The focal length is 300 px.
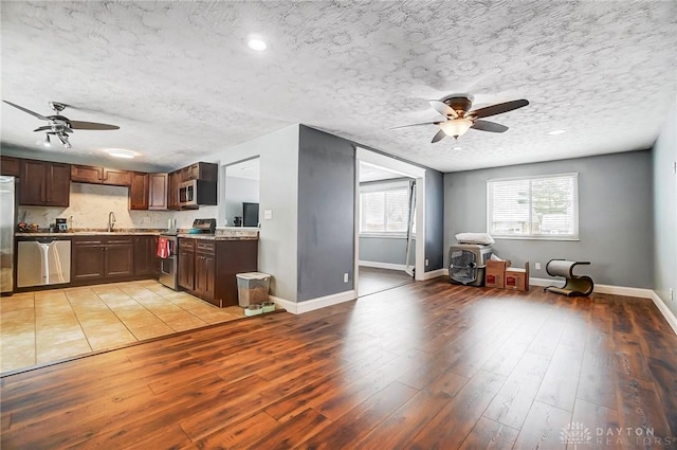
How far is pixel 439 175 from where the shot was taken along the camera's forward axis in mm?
7250

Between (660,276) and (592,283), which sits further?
(592,283)

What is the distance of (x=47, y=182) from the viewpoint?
5.56 metres

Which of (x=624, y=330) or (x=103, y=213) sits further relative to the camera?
(x=103, y=213)

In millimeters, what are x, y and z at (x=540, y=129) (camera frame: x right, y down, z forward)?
(2723, -1286, 4078)

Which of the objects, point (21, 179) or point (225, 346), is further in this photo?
point (21, 179)

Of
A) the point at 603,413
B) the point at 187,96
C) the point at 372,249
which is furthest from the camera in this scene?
the point at 372,249

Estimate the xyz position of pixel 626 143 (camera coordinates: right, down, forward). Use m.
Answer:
(4.46, -1.26, 4.67)

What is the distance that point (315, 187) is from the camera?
4176 mm

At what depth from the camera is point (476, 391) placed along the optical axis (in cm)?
206

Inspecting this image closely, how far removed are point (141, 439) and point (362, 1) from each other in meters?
2.70

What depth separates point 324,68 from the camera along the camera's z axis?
2564 millimetres

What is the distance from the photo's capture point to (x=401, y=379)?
2.21 meters

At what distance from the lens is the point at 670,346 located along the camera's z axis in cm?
285

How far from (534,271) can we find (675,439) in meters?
5.01

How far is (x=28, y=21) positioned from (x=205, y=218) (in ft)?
14.7

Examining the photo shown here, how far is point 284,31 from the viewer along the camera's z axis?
81.4 inches

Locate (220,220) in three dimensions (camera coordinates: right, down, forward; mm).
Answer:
(-2230, -80, 5707)

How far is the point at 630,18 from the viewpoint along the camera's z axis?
6.26 feet

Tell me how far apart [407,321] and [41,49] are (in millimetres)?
4182

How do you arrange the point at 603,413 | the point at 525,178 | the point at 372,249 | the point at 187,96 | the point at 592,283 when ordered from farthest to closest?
the point at 372,249 > the point at 525,178 > the point at 592,283 > the point at 187,96 > the point at 603,413

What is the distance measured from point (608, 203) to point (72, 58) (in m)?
7.58

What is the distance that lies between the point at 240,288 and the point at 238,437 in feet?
8.90
